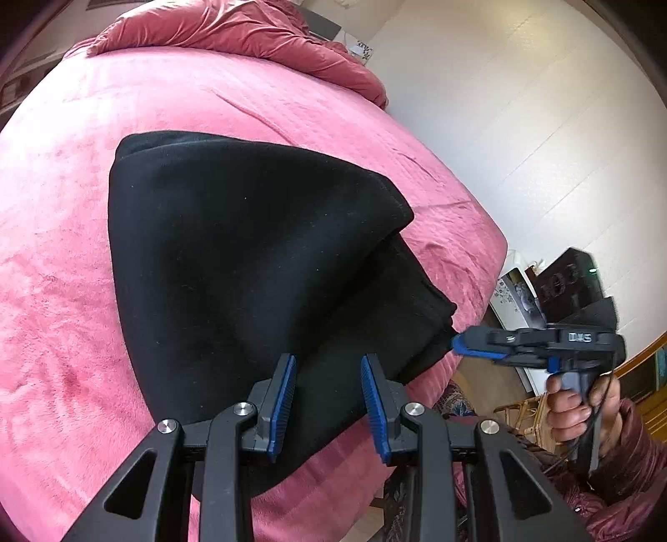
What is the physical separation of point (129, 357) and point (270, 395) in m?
0.110

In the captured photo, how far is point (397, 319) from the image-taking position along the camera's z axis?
0.682 feet

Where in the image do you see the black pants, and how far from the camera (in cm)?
(234,267), 15.0 cm

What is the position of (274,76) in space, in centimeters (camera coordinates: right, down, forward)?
(-18.4, -70.8, 60.9)

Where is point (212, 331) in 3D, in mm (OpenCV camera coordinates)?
(-65, 22, 129)

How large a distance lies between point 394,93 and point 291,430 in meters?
2.495

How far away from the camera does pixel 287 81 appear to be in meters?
0.637

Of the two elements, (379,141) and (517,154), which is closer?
(379,141)

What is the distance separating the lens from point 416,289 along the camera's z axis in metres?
0.234

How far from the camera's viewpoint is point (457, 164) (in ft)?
5.316

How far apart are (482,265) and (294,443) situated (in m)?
0.652

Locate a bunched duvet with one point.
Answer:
(234, 33)

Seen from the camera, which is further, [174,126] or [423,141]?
[423,141]

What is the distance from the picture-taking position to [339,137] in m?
0.506

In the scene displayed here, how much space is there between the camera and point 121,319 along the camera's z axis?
0.122 m

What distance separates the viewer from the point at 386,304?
0.211m

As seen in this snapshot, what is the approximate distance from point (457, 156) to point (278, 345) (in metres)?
2.069

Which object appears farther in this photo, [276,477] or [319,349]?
[319,349]

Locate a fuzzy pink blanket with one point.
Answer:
(84, 249)

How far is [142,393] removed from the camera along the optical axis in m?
0.112
